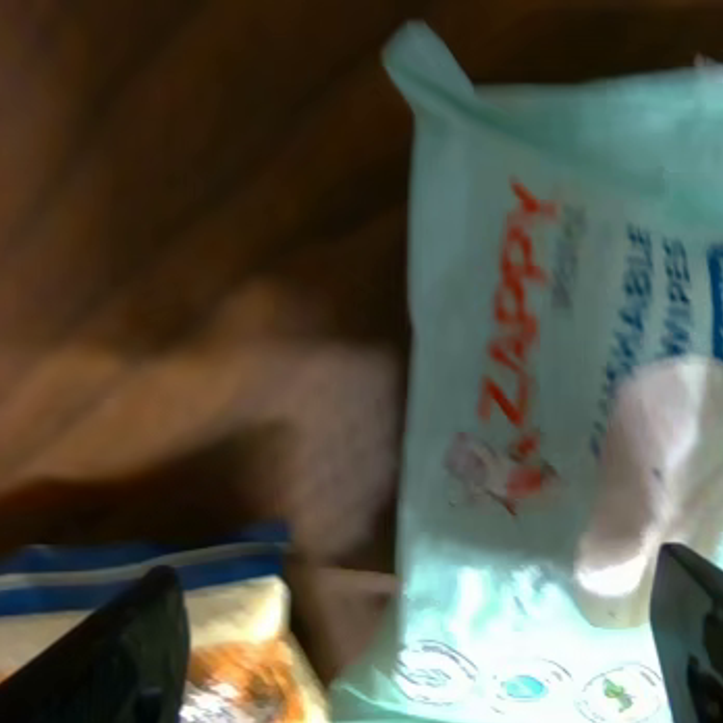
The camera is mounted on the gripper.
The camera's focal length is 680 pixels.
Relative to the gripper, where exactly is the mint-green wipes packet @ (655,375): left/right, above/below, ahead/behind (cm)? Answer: 3.5 to the right, then 3.2 up, then 1.2 forward
